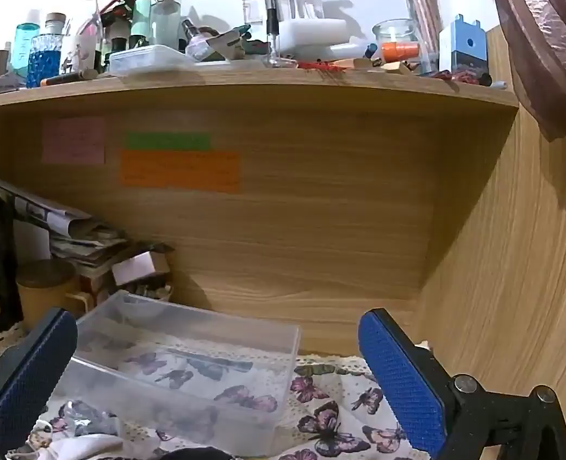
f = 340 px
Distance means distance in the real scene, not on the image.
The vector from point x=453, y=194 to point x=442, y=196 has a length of 3.3 cm.
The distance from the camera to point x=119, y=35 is 40.3 cm.
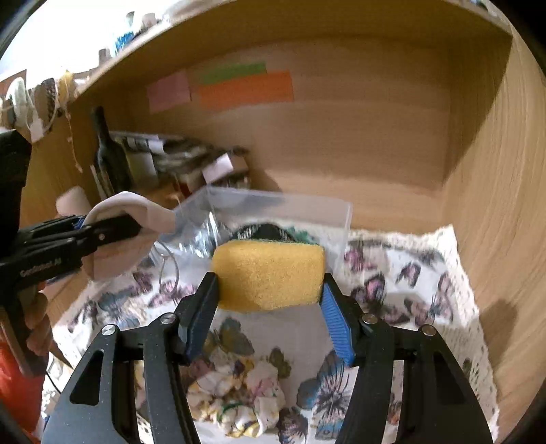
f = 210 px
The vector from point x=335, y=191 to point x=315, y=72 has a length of 24.2 cm.
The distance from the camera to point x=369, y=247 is 29.2 cm.
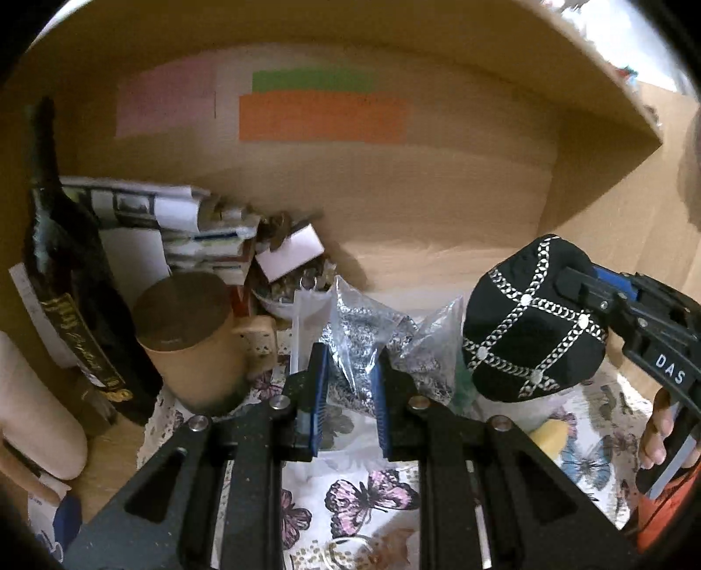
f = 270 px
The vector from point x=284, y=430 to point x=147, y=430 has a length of 20.6 cm.
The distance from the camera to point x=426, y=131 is 30.3 cm.
